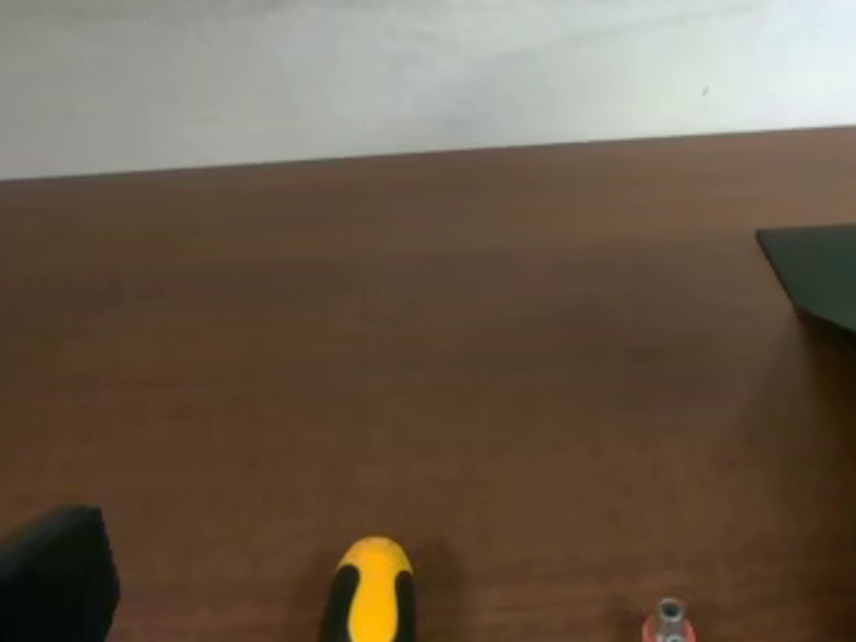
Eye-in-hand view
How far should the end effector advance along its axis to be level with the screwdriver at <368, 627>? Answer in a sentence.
The forward distance from the fingertips along the approach axis to the screwdriver at <368, 627> is 3.9 in.
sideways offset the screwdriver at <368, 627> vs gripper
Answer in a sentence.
For the fingers to line up with the screwdriver at <368, 627>, the hand should shift 1.6 in to the left.
